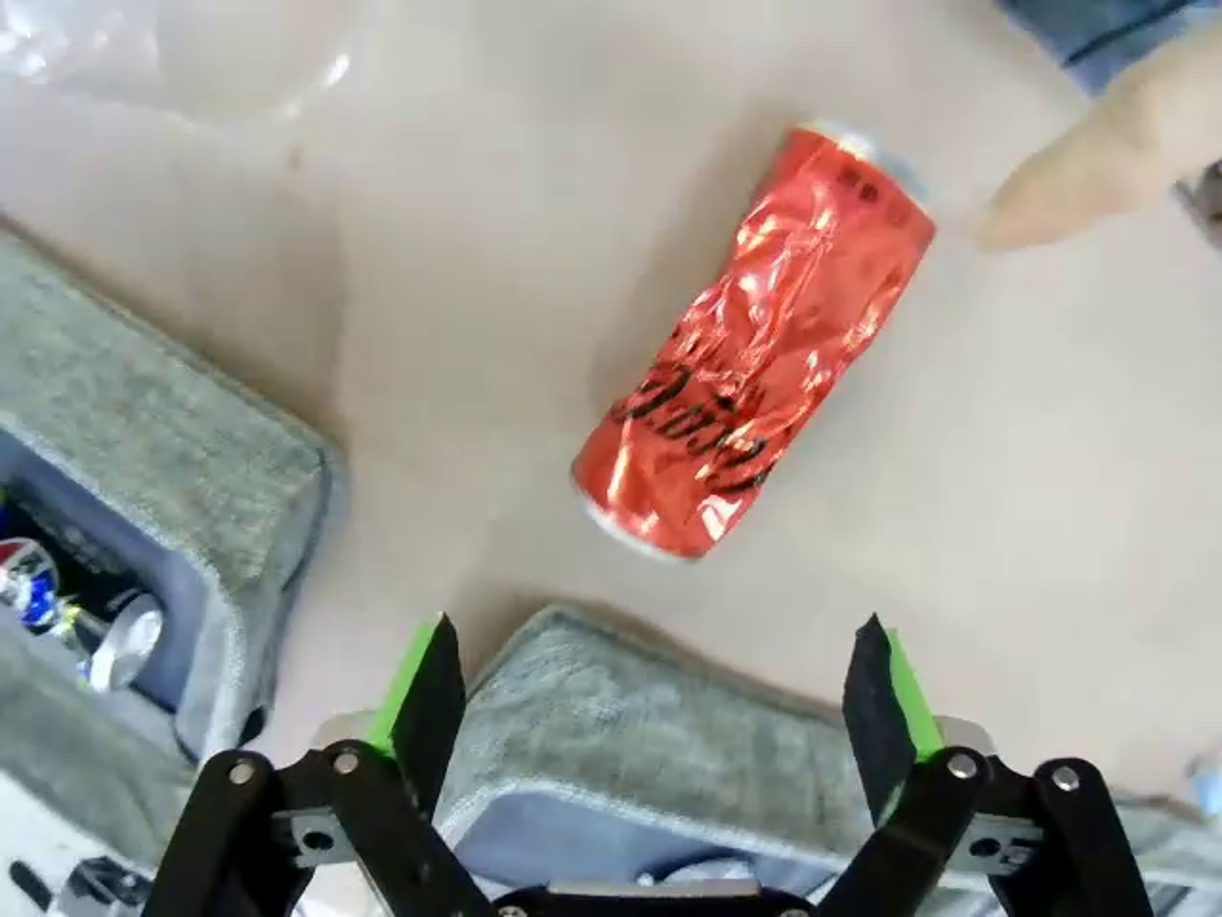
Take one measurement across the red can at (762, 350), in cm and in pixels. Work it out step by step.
Actual size ~ 4.5 cm
Edge pixels: (691, 304), (825, 392)
Size in the image = sqrt((825 - 691)**2 + (392 - 304)**2) = 160 px
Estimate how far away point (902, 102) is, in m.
0.191
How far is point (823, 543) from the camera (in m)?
0.257
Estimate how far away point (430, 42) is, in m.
0.183
